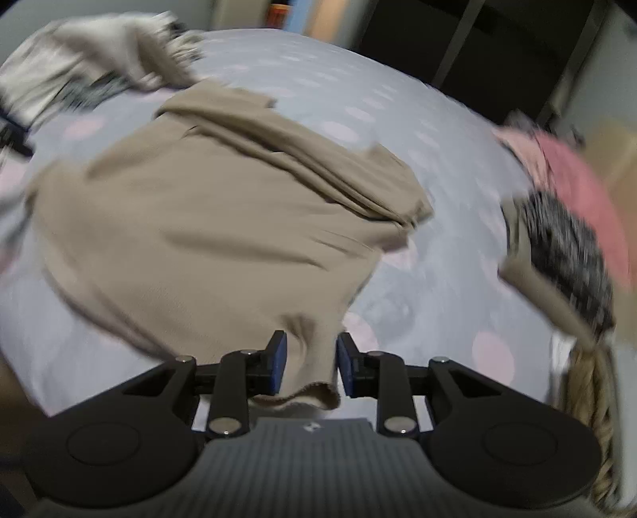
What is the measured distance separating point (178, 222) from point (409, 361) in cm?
24.9

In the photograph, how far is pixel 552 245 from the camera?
330mm

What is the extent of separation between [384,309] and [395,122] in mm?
543

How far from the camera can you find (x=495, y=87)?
167.9 centimetres

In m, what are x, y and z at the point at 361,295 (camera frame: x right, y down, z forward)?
(0.046, 0.028, 0.279)

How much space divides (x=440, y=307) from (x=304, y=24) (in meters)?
3.683

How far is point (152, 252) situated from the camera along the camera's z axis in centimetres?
22.5

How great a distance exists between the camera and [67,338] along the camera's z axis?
0.168 m

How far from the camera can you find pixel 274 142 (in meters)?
0.354

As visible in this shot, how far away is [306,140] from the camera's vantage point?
1.154 feet

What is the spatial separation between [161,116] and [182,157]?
0.342ft

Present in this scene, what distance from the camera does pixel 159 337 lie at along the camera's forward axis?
0.188 m

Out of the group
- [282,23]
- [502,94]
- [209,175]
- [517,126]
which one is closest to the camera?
[209,175]

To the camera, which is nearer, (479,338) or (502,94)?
(479,338)

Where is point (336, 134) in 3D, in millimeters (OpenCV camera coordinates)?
(41, -230, 483)

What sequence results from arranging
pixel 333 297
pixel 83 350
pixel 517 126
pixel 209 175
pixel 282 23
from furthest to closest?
1. pixel 282 23
2. pixel 517 126
3. pixel 209 175
4. pixel 333 297
5. pixel 83 350

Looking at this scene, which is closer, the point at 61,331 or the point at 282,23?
the point at 61,331

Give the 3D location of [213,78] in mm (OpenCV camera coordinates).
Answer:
(-220, -417, 537)

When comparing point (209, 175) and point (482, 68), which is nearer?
point (209, 175)

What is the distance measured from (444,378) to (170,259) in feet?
0.733

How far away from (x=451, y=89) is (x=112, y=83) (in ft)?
7.655

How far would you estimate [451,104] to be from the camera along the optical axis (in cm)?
111.1

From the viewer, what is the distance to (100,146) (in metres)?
0.309
